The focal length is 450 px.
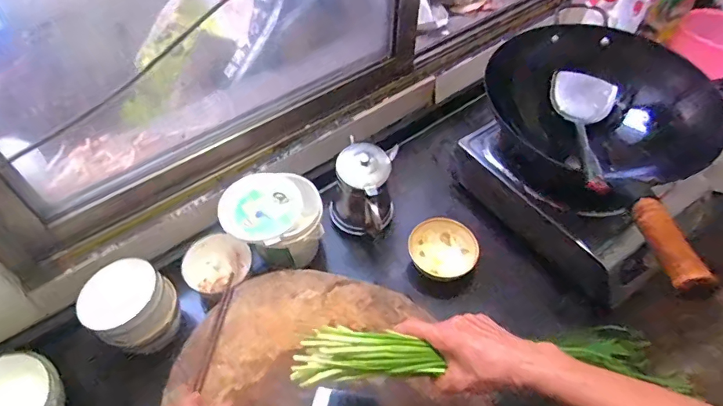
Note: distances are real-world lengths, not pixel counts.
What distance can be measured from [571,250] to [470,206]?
195 millimetres

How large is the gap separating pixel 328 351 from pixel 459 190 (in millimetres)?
489

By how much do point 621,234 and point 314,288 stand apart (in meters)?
0.466

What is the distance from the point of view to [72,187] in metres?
0.709

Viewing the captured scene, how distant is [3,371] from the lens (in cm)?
58.2

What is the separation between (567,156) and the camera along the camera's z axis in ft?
2.488

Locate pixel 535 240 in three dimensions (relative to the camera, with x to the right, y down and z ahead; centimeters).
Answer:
(29.3, 6.4, 76.1)

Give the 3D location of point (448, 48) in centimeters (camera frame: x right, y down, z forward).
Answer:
(20.0, -35.7, 104.7)

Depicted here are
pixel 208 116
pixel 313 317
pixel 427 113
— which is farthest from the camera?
pixel 427 113

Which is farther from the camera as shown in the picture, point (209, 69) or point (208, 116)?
point (209, 69)

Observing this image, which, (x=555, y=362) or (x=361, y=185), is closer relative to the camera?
(x=555, y=362)

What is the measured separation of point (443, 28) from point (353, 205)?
0.501m

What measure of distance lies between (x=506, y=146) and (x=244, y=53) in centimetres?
56.3

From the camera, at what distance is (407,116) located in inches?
38.14

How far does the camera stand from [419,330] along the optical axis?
1.645 ft

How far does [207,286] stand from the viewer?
68.7 cm

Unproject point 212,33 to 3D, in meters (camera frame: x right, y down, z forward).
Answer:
(-0.326, -0.369, 0.988)

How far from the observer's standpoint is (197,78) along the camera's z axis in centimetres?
98.8

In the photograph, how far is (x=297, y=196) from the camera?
72.0 cm

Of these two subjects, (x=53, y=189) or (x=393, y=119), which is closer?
(x=53, y=189)

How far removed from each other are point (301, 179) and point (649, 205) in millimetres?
478

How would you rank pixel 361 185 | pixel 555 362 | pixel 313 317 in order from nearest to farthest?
pixel 555 362 → pixel 313 317 → pixel 361 185

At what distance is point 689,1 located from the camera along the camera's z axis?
96.7 centimetres
